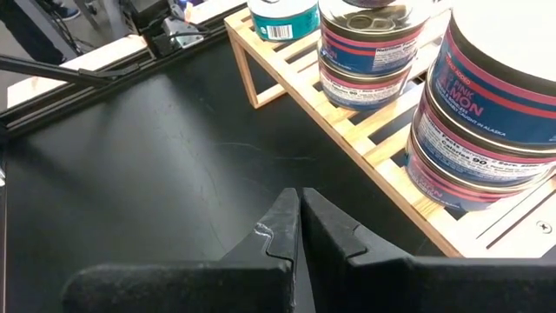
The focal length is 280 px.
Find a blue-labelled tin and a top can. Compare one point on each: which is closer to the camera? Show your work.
Blue-labelled tin: pixel (284, 17), depth: about 30.5 cm
Top can: pixel (388, 20), depth: about 19.6 cm
Depths: 19.6 < 30.5
Closer to the camera: top can
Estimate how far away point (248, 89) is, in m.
0.477
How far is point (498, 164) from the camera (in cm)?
14.3
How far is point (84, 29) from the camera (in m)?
2.486
